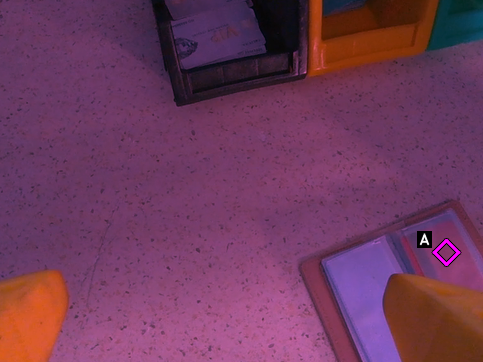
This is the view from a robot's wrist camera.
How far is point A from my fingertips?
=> approx. 26 centimeters
